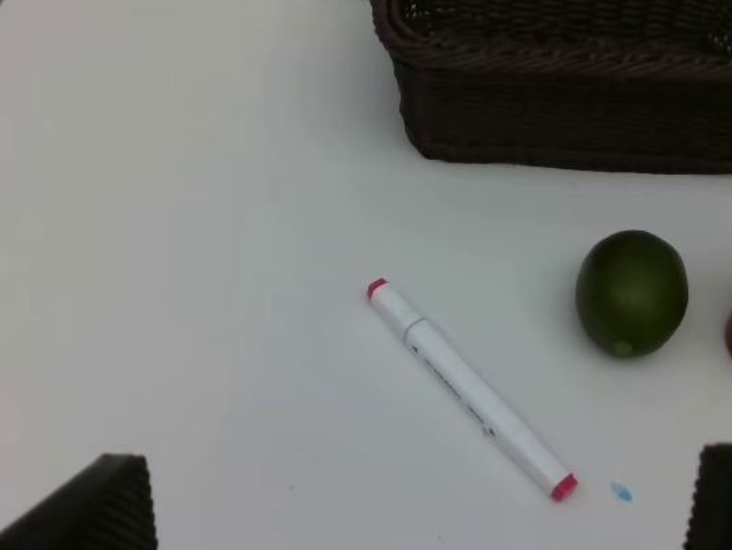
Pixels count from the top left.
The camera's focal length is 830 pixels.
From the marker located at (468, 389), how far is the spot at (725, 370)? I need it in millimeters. ~158 millimetres.
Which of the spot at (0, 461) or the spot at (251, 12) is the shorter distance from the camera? The spot at (0, 461).
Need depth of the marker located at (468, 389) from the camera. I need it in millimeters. ~441 millimetres.
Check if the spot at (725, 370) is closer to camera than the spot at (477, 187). Yes.
